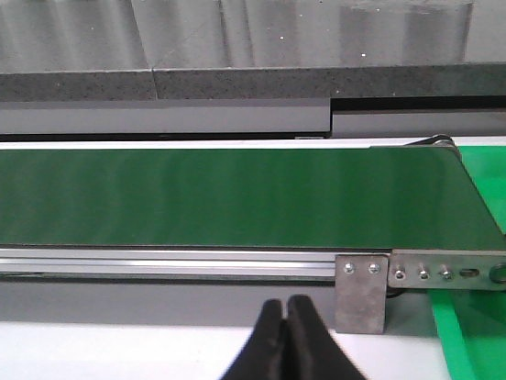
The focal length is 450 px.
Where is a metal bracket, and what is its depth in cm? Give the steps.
Pixel: (360, 274)
Endpoints: (335, 294), (385, 294)
Apparent span = 385 − 335 = 50 px
Physical span ≈ 3.3 cm
Depth = focal length × physical span ÷ apparent span = 450 × 3.3 ÷ 50 = 29.7 cm
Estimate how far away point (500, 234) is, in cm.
29.7
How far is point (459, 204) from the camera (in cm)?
33.1
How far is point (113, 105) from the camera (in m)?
0.599
